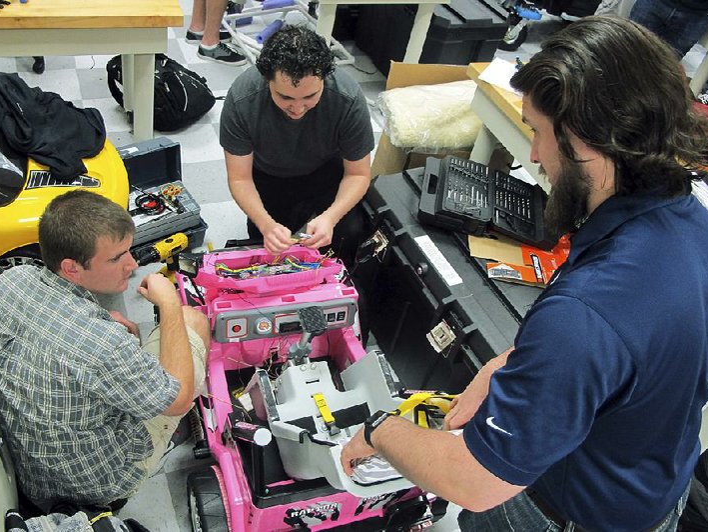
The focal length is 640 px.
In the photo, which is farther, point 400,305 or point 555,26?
point 555,26

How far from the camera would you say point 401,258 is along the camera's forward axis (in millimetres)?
2162

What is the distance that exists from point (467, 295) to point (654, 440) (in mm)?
1022

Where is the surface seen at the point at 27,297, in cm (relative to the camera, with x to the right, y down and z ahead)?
(-71, 7, 140)

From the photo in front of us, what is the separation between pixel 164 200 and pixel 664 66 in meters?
2.06

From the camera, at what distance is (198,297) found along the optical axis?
2.06m

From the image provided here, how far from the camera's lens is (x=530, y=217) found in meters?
2.27

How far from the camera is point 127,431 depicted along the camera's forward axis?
5.17ft

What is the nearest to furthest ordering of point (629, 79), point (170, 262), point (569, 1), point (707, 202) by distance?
point (629, 79)
point (707, 202)
point (170, 262)
point (569, 1)

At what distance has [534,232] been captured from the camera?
2222mm

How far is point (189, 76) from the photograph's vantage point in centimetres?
327

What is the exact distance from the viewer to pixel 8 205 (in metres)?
2.11

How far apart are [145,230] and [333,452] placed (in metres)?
1.41

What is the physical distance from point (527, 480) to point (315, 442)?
67 centimetres

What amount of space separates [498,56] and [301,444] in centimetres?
372

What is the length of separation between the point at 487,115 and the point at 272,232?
1.13 metres

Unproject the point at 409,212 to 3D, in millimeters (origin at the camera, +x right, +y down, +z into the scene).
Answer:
(195, -187, 2254)

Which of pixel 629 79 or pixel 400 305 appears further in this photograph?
pixel 400 305

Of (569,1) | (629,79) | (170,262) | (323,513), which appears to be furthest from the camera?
(569,1)

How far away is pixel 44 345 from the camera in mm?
1350

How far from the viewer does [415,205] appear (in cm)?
228

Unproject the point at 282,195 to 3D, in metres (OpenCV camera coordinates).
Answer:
(-0.27, -0.26, 2.42)

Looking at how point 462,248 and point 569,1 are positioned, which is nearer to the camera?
point 462,248
